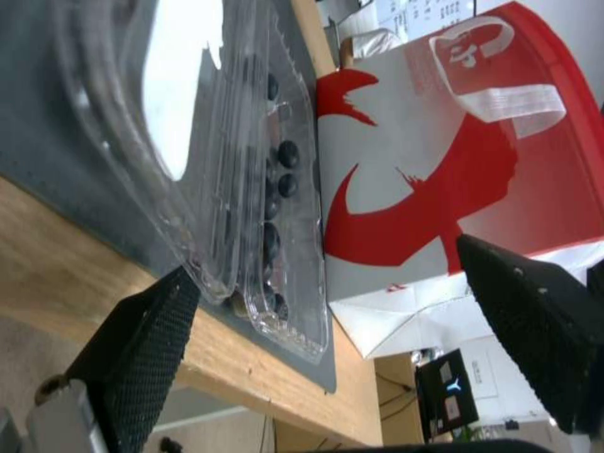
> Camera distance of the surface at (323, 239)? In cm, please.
36.8 centimetres.
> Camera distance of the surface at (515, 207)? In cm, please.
29.0 centimetres.
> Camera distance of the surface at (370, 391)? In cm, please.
51.3 centimetres.
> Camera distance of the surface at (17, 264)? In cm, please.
8.5 centimetres.
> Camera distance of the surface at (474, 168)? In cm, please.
31.4 centimetres.
